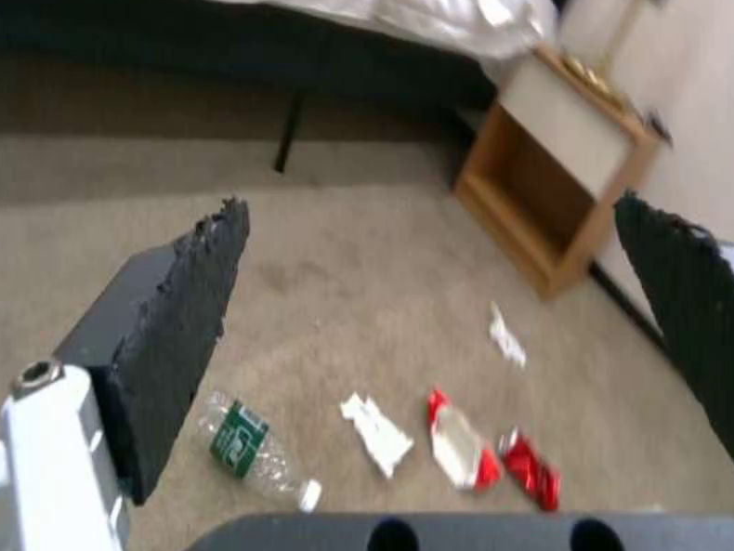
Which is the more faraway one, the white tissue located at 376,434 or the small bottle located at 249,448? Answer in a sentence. Ranking the white tissue located at 376,434 and the small bottle located at 249,448 by depth, the farther comes out as the white tissue.
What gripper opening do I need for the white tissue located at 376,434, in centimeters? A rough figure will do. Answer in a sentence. The white tissue located at 376,434 is roughly 6 centimeters across.
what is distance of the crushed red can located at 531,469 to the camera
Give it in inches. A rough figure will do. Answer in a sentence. The estimated depth of the crushed red can located at 531,469 from the camera is 32 inches.
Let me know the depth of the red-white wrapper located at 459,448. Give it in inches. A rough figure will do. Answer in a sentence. The range from the camera to the red-white wrapper located at 459,448 is 30 inches.
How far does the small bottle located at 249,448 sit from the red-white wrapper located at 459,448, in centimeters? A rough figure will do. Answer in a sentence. The straight-line distance between the red-white wrapper located at 459,448 and the small bottle located at 249,448 is 36 centimeters.
